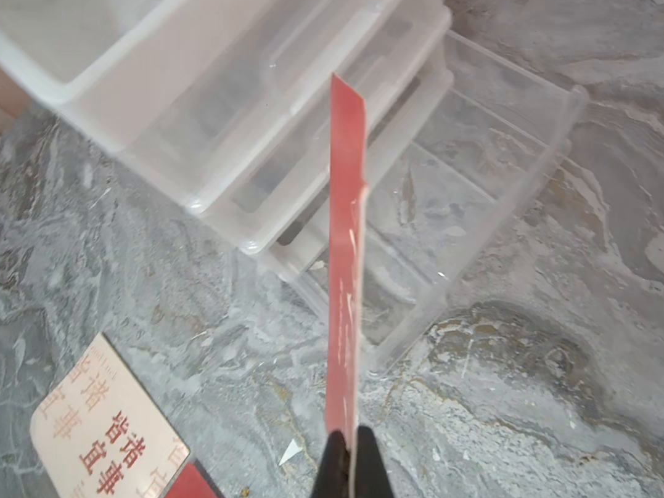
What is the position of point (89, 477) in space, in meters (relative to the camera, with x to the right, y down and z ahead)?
(-0.194, 0.170, 0.360)

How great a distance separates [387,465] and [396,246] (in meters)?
0.15

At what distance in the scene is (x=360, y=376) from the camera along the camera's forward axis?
319 mm

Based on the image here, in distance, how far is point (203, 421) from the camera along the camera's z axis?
1.138 ft

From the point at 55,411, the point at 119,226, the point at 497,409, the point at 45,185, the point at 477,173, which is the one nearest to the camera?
the point at 497,409

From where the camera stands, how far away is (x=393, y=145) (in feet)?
1.22

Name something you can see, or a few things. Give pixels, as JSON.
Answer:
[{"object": "clear bottom drawer", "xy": [489, 161]}]

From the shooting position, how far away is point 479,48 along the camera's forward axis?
1.240ft

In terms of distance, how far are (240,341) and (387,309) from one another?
0.415ft

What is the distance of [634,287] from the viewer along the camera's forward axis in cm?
27.8

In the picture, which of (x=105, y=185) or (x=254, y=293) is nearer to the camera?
(x=254, y=293)

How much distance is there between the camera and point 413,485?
28.5 centimetres

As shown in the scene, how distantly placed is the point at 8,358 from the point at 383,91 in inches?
16.96

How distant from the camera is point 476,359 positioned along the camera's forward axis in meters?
0.30

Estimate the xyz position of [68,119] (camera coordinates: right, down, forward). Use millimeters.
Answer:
(-101, -47, 163)

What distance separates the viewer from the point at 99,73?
155mm

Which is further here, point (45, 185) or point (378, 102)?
point (45, 185)

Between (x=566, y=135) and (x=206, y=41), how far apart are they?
0.29 m
